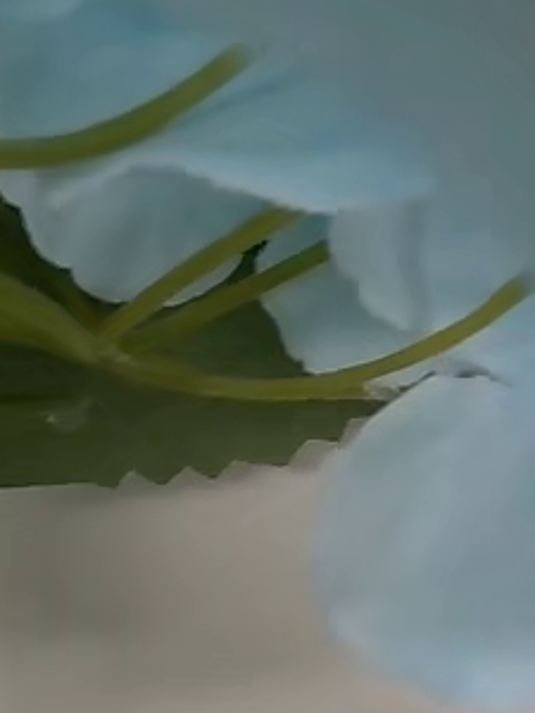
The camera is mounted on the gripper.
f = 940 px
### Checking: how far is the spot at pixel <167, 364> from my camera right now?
0.098 m

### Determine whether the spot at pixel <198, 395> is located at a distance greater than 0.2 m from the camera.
no

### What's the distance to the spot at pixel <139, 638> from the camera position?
0.108 m

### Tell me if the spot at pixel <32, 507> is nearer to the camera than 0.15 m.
yes

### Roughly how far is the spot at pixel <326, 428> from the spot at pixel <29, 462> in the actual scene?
0.033 m

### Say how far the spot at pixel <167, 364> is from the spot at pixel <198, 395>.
0.005 m

